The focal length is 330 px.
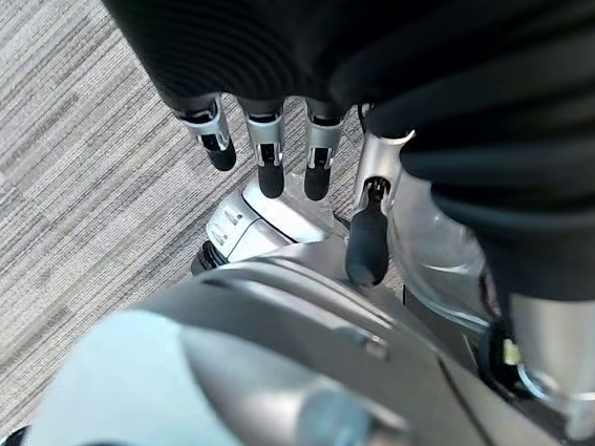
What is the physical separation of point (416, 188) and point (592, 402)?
15.8cm

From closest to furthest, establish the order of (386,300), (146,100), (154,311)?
(154,311) < (386,300) < (146,100)

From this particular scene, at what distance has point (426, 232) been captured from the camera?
0.710 feet

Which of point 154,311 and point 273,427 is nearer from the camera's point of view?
point 273,427

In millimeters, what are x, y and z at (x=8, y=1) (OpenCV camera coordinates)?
(-447, -342, 547)

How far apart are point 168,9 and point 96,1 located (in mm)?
614

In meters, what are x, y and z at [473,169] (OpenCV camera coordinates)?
(0.033, -0.010, 0.061)

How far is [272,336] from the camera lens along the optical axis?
85mm

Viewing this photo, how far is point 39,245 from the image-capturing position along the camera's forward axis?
0.55 metres

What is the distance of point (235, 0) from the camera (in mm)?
76

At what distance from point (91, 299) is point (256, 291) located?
0.56 metres

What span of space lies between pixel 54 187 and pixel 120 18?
1.893ft

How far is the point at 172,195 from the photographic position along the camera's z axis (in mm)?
544

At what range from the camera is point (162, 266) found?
55.0 centimetres

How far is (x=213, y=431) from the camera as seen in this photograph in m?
0.06

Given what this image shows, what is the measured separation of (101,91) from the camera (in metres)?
0.55

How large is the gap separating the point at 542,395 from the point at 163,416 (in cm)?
10.5

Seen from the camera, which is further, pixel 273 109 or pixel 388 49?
pixel 273 109

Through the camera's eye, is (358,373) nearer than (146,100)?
Yes

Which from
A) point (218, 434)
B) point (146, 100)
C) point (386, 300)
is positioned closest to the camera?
point (218, 434)

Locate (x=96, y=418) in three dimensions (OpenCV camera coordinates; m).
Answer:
(-0.047, 0.045, 0.074)

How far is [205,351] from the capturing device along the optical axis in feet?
0.26

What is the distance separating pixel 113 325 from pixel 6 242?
2.037 feet
